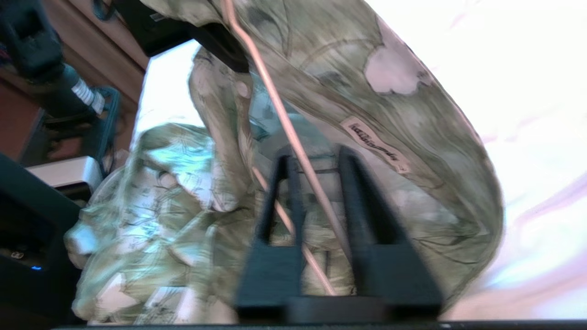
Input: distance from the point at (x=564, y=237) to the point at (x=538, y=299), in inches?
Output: 1.9 inches.
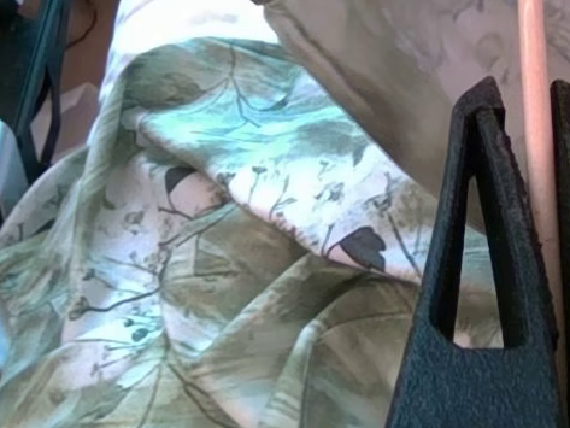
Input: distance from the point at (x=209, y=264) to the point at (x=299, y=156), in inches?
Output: 2.3 inches.
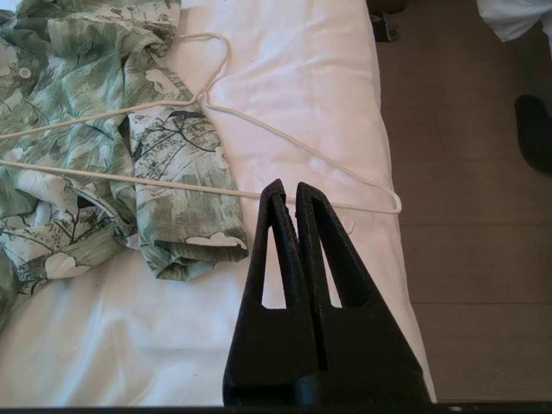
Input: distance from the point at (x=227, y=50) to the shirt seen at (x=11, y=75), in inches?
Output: 9.7 inches.
